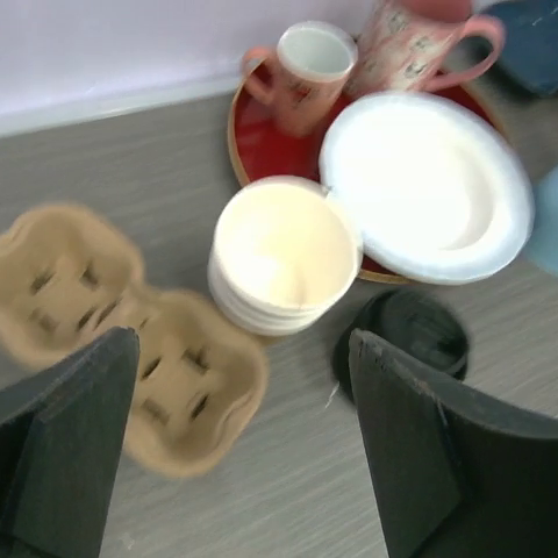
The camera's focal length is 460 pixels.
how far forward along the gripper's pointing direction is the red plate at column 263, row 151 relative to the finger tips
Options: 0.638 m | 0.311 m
0.311 m
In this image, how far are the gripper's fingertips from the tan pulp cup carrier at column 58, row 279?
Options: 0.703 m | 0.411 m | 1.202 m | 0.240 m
0.240 m
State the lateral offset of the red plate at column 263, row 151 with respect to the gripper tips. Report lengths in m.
Right: 0.017 m
